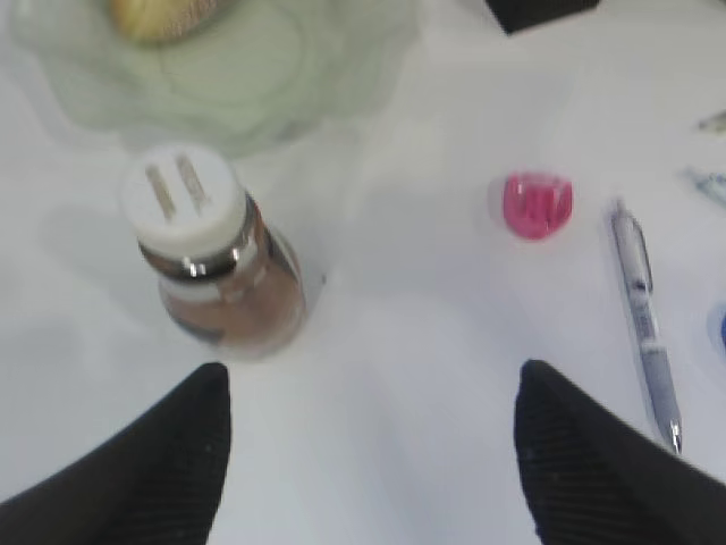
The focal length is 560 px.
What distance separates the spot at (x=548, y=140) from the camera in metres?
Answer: 0.352 metres
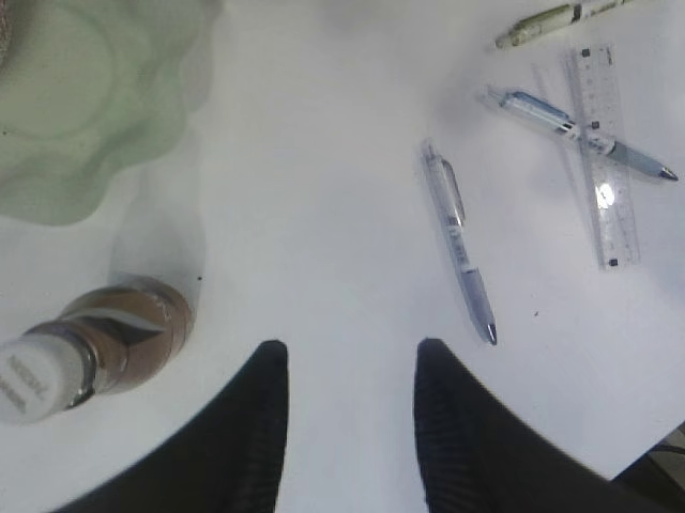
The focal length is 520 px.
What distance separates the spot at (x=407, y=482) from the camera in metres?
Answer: 0.365 metres
